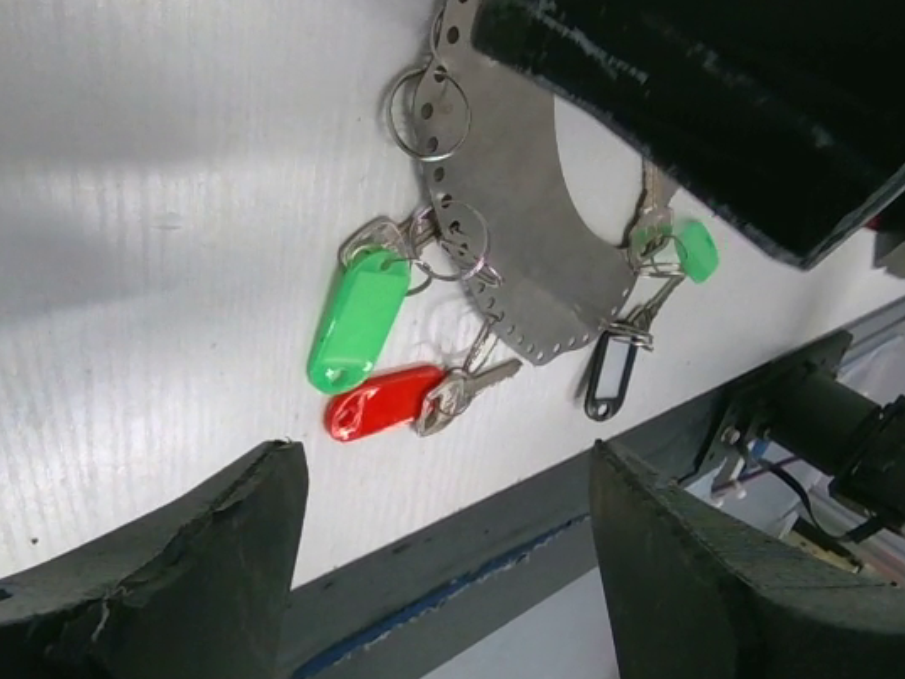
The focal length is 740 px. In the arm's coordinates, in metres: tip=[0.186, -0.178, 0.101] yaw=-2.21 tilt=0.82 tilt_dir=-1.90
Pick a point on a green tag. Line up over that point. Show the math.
Green tag: at (369, 290)
Going straight down, the gripper lands at: (244, 313)
Gap right in the image ≈ 0.035 m
Gap up in the image ≈ -0.005 m, ignoring height (the point only appears above the landing spot because of the viewpoint)
Image right, in the arm's axes = (cos(yaw), sin(yaw)) = (cos(-2.21), sin(-2.21)) = (-0.597, -0.803)
Image up, in the arm's axes = (-sin(yaw), cos(yaw)) = (0.803, -0.597)
Move = gap right * image right + gap up * image up = 0.035 * (-0.597, -0.803) + (-0.005) * (0.803, -0.597) = (-0.025, -0.025) m
Target = tip + move = (0.186, -0.178) + (-0.025, -0.025) = (0.161, -0.203) m
Length of the move = sqrt((-0.025)^2 + (-0.025)^2) = 0.035 m
Lined up to begin with (within 0.02 m)? 0.035 >= 0.02, so no
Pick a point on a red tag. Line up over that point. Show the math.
Red tag: at (380, 403)
Going straight down, the gripper lands at: (244, 313)
Gap right in the image ≈ 0.039 m
Gap up in the image ≈ -0.053 m
Image right, in the arm's axes = (cos(yaw), sin(yaw)) = (cos(-2.21), sin(-2.21)) = (-0.597, -0.803)
Image up, in the arm's axes = (-sin(yaw), cos(yaw)) = (0.803, -0.597)
Move = gap right * image right + gap up * image up = 0.039 * (-0.597, -0.803) + (-0.053) * (0.803, -0.597) = (-0.066, 0.000) m
Target = tip + move = (0.186, -0.178) + (-0.066, 0.000) = (0.120, -0.178) m
Length of the move = sqrt((-0.066)^2 + 0.000^2) = 0.066 m
Lined up to begin with (within 0.02 m)? 0.066 >= 0.02, so no
